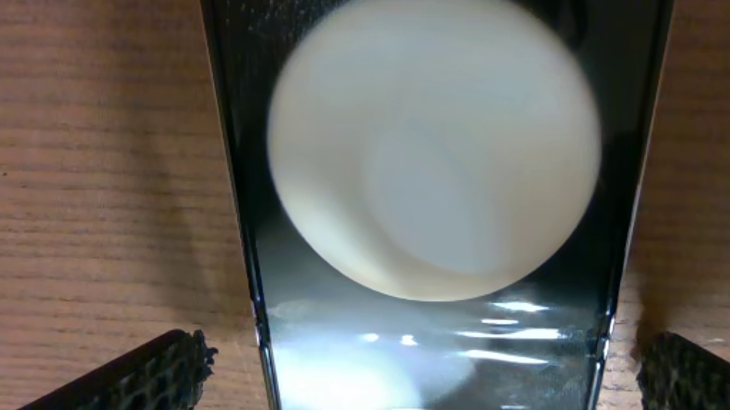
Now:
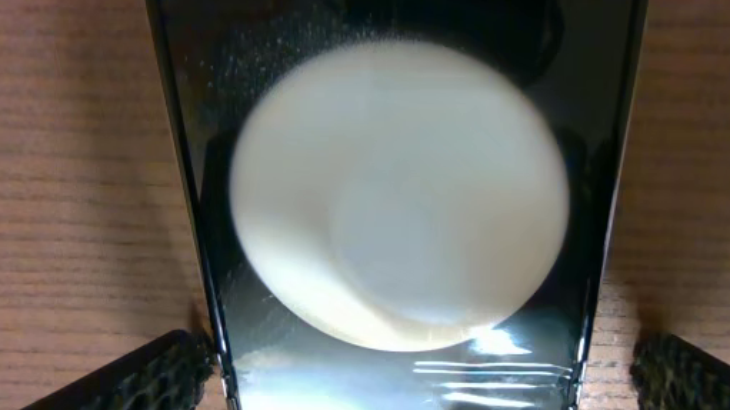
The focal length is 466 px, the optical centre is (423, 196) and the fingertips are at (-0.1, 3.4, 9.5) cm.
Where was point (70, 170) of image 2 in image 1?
[115, 120]
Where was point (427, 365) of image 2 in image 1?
[455, 317]
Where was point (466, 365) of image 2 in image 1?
[493, 318]
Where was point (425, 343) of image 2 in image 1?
[453, 293]
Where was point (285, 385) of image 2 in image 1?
[317, 335]
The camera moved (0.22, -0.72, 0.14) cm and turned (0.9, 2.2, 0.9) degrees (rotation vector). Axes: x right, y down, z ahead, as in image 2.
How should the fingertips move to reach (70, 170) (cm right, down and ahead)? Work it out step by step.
In image 1: (115, 120)
Lens distortion: small
With the camera's turn undone = (115, 120) rotated by (-0.9, -2.2, -0.9) degrees = (88, 131)
Disparity in y = 131 - 170 = -39 px
Pixels from centre = 131 - 196 = -65 px
Depth = (focal length * move down - pixels from centre * move ahead) / disparity = (466 * (-0.72) - (-65) * 0.14) / (-39) = (-335.52 - (-9.1)) / (-39) = -326.42 / (-39) = 8.4 cm
Right of the camera = (x - centre x) * depth / focal length = (70 - 423) * 8.4 / 466 = -6.4 cm
Down from the camera = (y - centre y) * depth / focal length = (170 - 196) * 8.4 / 466 = -0.5 cm
Offset = (right, down, depth) - fingertips = (-6.4, -0.5, 8.4) - (-0.1, 3.4, 9.5) = (-6.3, -3.9, -1.1) cm
Is that point where the fingertips would close? no
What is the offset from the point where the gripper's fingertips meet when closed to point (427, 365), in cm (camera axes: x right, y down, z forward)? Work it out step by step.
In image 1: (455, 317)
Lens distortion: small
With the camera's turn undone = (455, 317) rotated by (-0.9, -2.2, -0.9) degrees = (439, 324)
Disparity in y = 324 - 365 = -41 px
Pixels from centre = 324 - 196 = 128 px
Depth = (focal length * move down - pixels from centre * move ahead) / disparity = (466 * (-0.72) - 128 * 0.14) / (-41) = (-335.52 - 17.92) / (-41) = -353.44 / (-41) = 8.6 cm
Right of the camera = (x - centre x) * depth / focal length = (427 - 423) * 8.6 / 466 = 0.1 cm
Down from the camera = (y - centre y) * depth / focal length = (365 - 196) * 8.6 / 466 = 3.1 cm
Offset = (right, down, depth) - fingertips = (0.1, 3.1, 8.6) - (-0.1, 3.4, 9.5) = (0.2, -0.3, -0.9) cm
Is that point where the fingertips would close? yes
